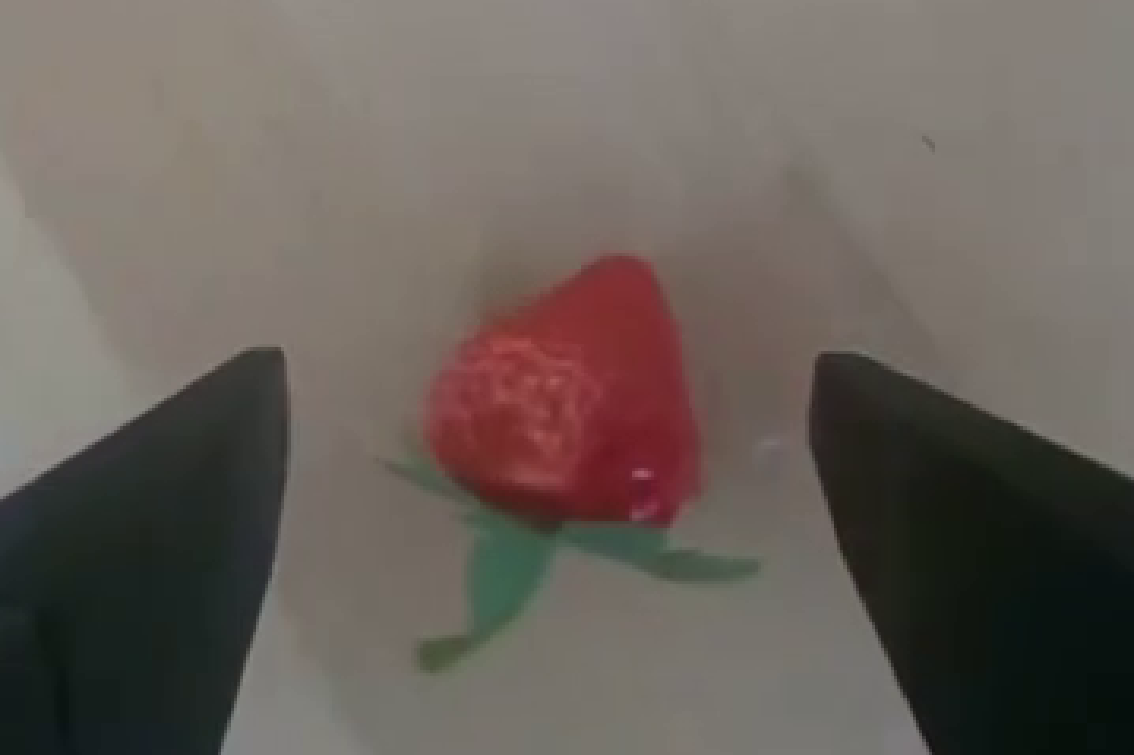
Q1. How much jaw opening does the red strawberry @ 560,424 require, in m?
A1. 0.029 m.

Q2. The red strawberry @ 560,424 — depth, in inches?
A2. 4.3 in.

